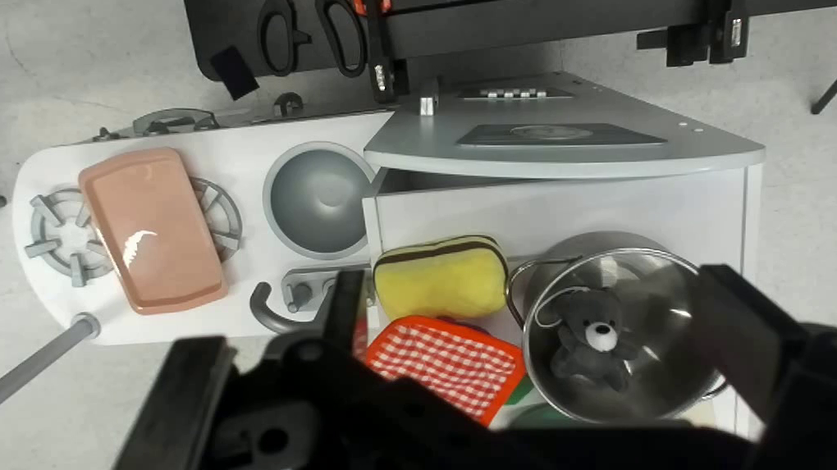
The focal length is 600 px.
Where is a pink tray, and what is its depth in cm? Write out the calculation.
Position in the image: (166, 235)
Endpoints: (124, 154), (184, 310)
Size in the image = √((184 - 124)² + (310 - 154)²) = 167 px
True size ≈ 22.9 cm
Depth = focal length × true size / size in the image = 600 × 22.9 / 167 = 82.3 cm
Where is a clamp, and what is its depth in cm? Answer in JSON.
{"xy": [376, 30], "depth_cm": 47.3}
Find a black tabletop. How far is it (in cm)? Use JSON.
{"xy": [539, 14], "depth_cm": 48.3}
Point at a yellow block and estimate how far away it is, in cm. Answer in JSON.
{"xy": [441, 280], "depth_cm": 37.2}
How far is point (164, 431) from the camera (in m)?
0.09
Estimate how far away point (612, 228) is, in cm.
39.9
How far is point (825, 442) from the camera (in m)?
0.08
